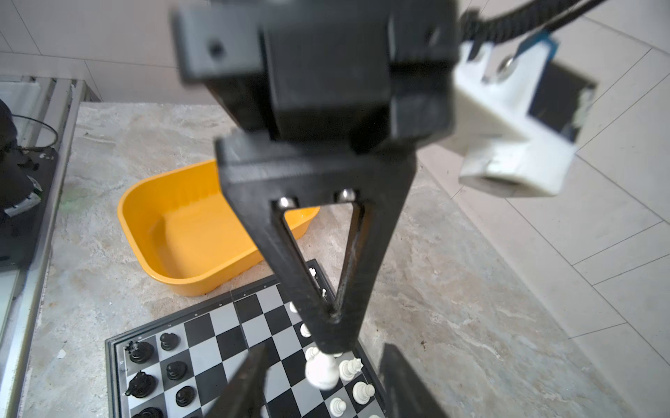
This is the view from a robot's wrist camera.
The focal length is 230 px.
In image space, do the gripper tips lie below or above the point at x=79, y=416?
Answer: The gripper tips appear above the point at x=79, y=416 in the photo.
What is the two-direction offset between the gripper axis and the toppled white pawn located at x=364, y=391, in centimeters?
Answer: Go 4.9 centimeters right and 19.0 centimeters down.
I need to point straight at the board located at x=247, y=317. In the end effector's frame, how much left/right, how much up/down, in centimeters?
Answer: It's 8.9 centimeters left and 13.6 centimeters down.
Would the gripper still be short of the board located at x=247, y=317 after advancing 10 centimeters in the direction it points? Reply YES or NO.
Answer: YES
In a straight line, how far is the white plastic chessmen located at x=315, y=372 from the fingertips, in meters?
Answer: Roughly 0.020 meters.
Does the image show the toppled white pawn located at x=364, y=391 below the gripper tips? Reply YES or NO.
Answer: YES.
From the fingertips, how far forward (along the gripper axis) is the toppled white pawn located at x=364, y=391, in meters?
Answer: About 0.097 meters, forward only.
